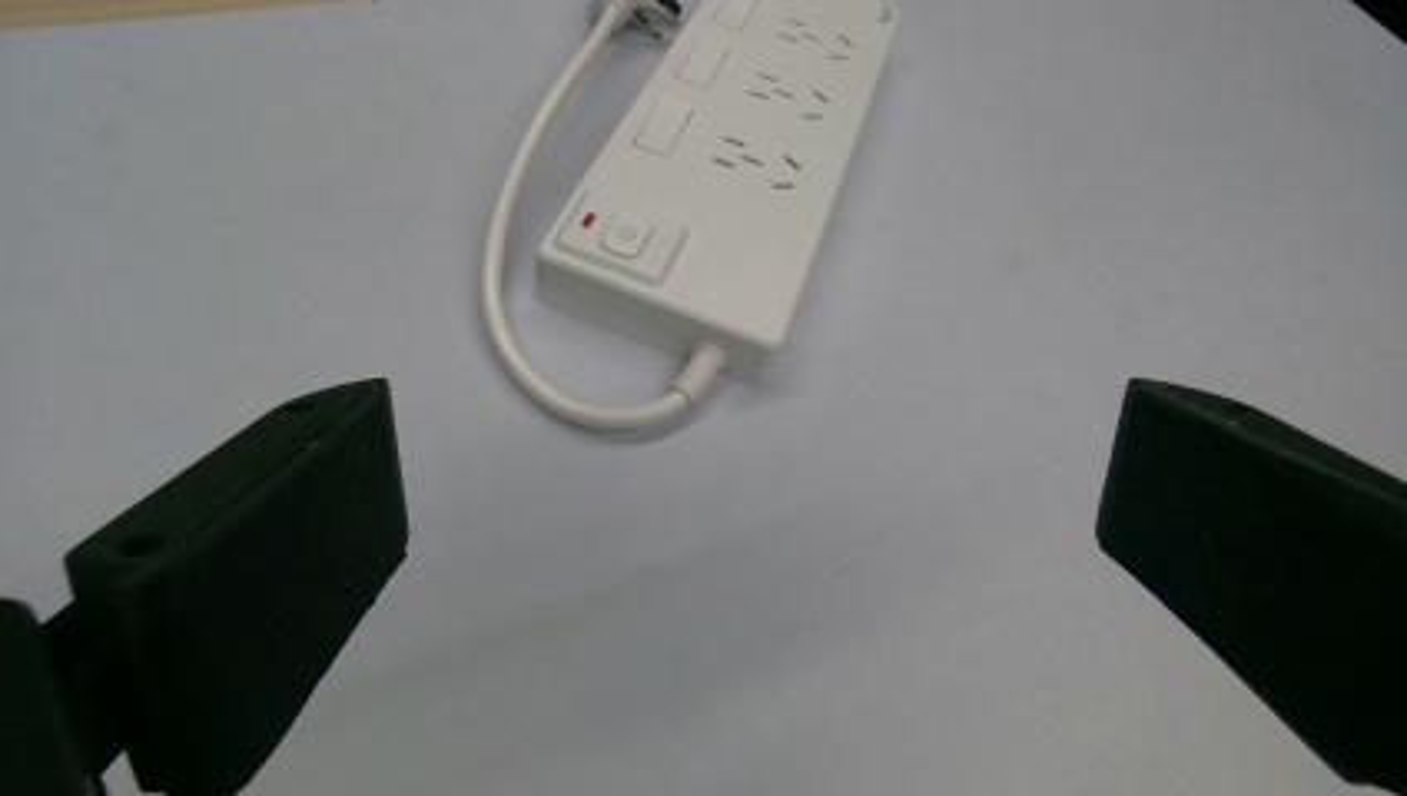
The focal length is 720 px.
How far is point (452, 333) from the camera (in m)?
0.240
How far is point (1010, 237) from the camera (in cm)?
30.9
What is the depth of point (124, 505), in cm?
19.6
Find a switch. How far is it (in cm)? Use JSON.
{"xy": [671, 111], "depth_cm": 27.7}
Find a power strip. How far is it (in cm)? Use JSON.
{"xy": [675, 253], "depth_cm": 24.1}
